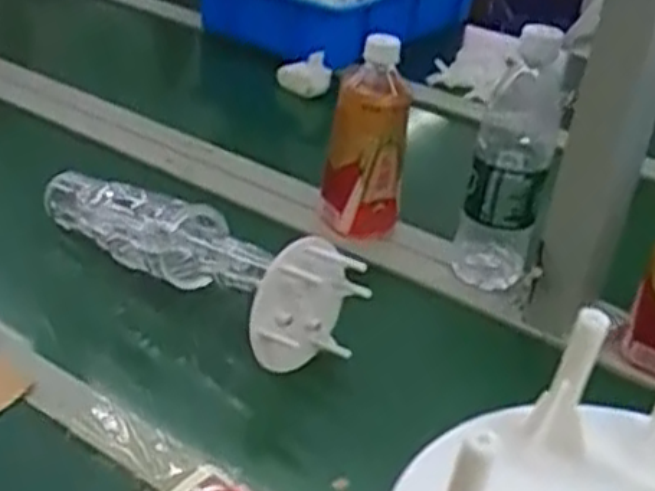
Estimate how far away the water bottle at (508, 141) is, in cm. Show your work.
Endpoints: (545, 24), (481, 289)
True size ≈ 23.1 cm
Size in the image = √((545 − 481)² + (289 − 24)²) = 273 px
Focal length ≈ 940 px
Depth = focal length × true size ÷ size in the image = 940 × 23.1 ÷ 273 = 79.5 cm
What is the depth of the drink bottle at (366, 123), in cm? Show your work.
Endpoints: (377, 33), (356, 239)
True size ≈ 19.3 cm
Size in the image = √((377 − 356)² + (239 − 33)²) = 207 px
Depth = focal length × true size ÷ size in the image = 940 × 19.3 ÷ 207 = 87.6 cm
